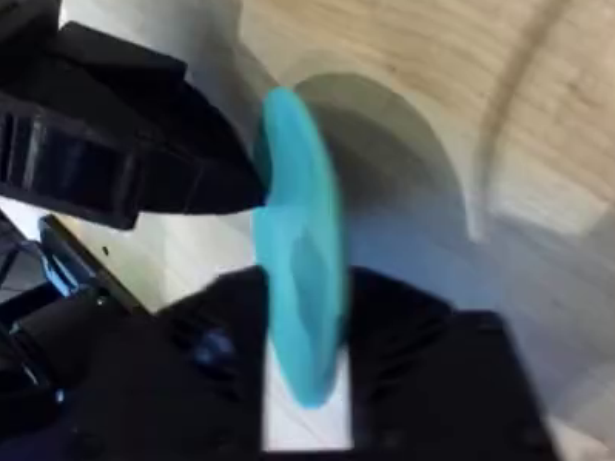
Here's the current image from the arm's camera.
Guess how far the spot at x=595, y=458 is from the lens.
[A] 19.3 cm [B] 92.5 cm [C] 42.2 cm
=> A
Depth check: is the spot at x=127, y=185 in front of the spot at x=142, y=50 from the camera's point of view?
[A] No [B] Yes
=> B
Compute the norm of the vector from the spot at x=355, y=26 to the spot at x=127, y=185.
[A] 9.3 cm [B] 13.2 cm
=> A
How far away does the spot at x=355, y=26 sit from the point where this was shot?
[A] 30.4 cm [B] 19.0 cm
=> B
